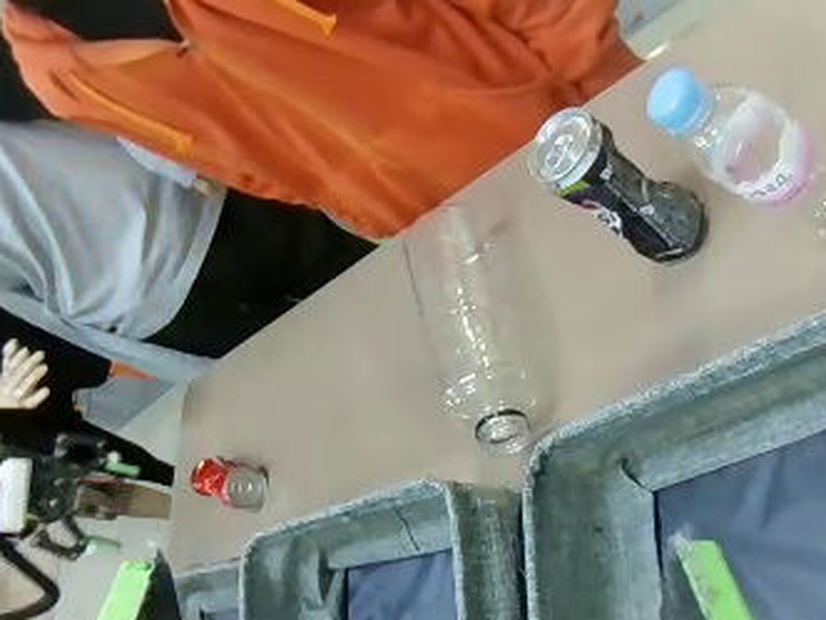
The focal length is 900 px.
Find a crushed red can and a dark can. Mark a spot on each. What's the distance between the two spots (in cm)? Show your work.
Crushed red can: pixel (237, 481), depth ≈ 104.6 cm
Dark can: pixel (575, 158), depth ≈ 55.4 cm
Offset in the image plane ≈ 41.3 cm
Depth offset = 104.6 - 55.4 = 49.2 cm
Straight-line distance = sqrt(offset in the image plane^2 + depth offset^2) = sqrt(41.3^2 + 49.2^2) = 64.2 cm
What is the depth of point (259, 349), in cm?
115.0
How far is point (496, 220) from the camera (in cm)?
81.6
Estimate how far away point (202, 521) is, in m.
1.154
